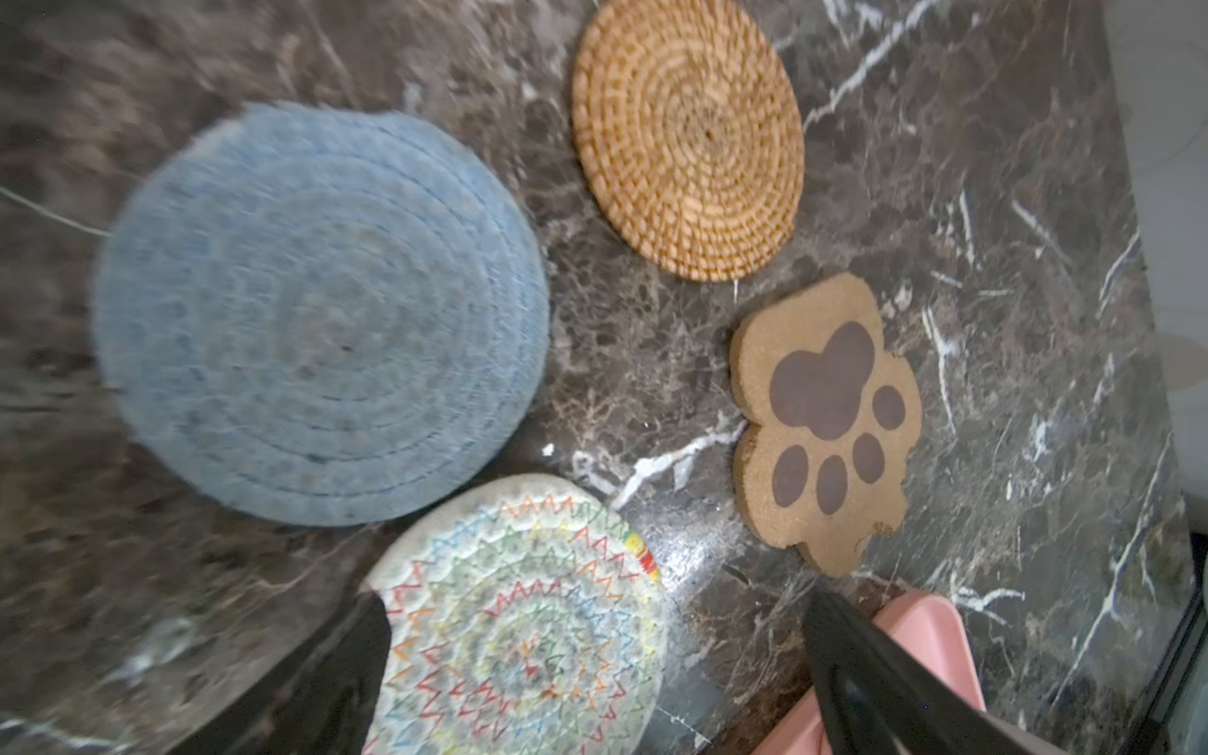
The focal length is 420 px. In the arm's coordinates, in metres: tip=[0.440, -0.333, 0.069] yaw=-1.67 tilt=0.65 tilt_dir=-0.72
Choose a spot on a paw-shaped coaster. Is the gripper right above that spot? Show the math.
Paw-shaped coaster: pixel (824, 391)
Going straight down, the gripper lands at: (543, 552)
Error right in the image ≈ 0.128 m
Error up in the image ≈ 0.049 m
Image right, in the arm's axes = (cos(yaw), sin(yaw)) = (cos(-1.67), sin(-1.67)) = (-0.099, -0.995)
Image up, in the arm's axes = (-sin(yaw), cos(yaw)) = (0.995, -0.099)
Move = error right * image right + error up * image up = 0.128 * (-0.099, -0.995) + 0.049 * (0.995, -0.099) = (0.036, -0.132) m
Goal = tip + move = (0.440, -0.333) + (0.036, -0.132) = (0.476, -0.465) m
Distance to move = sqrt(0.036^2 + (-0.132)^2) = 0.137 m
Lined up (within 0.02 m)? 0.137 >= 0.02, so no
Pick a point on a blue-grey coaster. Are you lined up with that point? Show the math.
Blue-grey coaster: pixel (321, 292)
Going straight down, the gripper lands at: (543, 552)
Error right in the image ≈ -0.061 m
Error up in the image ≈ 0.072 m
Image right, in the arm's axes = (cos(yaw), sin(yaw)) = (cos(-1.67), sin(-1.67)) = (-0.099, -0.995)
Image up, in the arm's axes = (-sin(yaw), cos(yaw)) = (0.995, -0.099)
Move = error right * image right + error up * image up = -0.061 * (-0.099, -0.995) + 0.072 * (0.995, -0.099) = (0.078, 0.054) m
Goal = tip + move = (0.440, -0.333) + (0.078, 0.054) = (0.518, -0.279) m
Distance to move = sqrt(0.078^2 + 0.054^2) = 0.095 m
Lined up (within 0.02 m)? 0.095 >= 0.02, so no
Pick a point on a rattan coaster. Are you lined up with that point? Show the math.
Rattan coaster: pixel (689, 143)
Going straight down, the gripper lands at: (543, 552)
Error right in the image ≈ 0.057 m
Error up in the image ≈ 0.136 m
Image right, in the arm's axes = (cos(yaw), sin(yaw)) = (cos(-1.67), sin(-1.67)) = (-0.099, -0.995)
Image up, in the arm's axes = (-sin(yaw), cos(yaw)) = (0.995, -0.099)
Move = error right * image right + error up * image up = 0.057 * (-0.099, -0.995) + 0.136 * (0.995, -0.099) = (0.130, -0.070) m
Goal = tip + move = (0.440, -0.333) + (0.130, -0.070) = (0.570, -0.403) m
Distance to move = sqrt(0.130^2 + (-0.070)^2) = 0.148 m
Lined up (within 0.02 m)? 0.148 >= 0.02, so no
